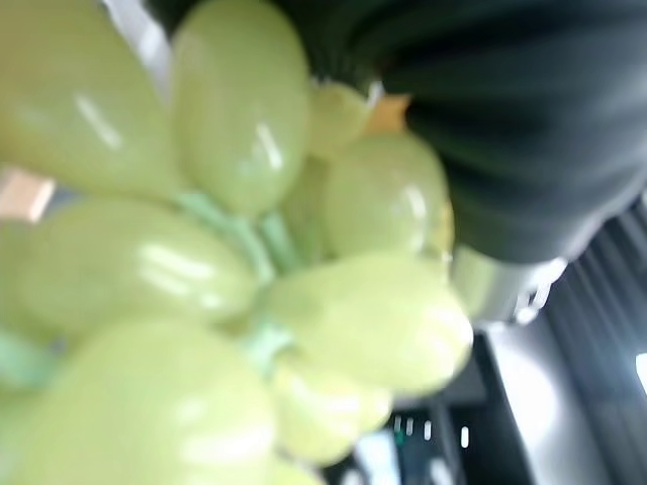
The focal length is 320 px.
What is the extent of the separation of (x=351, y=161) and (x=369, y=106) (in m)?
0.036

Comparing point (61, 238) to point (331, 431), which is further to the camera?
point (331, 431)

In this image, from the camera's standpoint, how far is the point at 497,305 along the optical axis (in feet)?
0.297

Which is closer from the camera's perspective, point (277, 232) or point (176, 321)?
point (176, 321)

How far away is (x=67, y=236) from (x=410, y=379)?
0.061 m

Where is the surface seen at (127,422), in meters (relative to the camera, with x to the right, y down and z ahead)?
(-0.026, 0.021, 0.041)

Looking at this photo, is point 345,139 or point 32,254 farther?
point 345,139

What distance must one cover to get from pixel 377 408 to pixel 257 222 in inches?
1.99

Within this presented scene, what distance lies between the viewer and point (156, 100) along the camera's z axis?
0.173 ft

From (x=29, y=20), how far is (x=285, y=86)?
36 millimetres

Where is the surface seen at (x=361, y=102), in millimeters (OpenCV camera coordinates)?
(8, -43, 87)

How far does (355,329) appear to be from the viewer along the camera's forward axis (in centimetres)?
5.5

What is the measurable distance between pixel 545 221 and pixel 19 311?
94mm

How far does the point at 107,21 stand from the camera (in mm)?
48

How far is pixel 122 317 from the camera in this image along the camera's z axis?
0.048 m

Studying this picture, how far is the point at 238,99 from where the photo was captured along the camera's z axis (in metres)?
0.054

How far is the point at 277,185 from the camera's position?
6.0 cm

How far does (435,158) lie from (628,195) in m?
0.037

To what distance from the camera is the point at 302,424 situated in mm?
68

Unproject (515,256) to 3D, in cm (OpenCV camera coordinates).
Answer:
(4.4, -0.1, 7.5)

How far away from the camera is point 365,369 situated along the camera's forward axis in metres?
0.057
